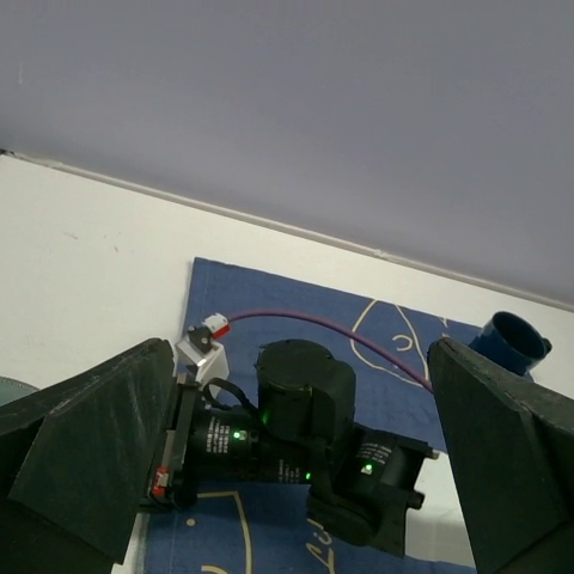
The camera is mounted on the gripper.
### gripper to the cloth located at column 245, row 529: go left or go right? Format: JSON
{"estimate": "left"}

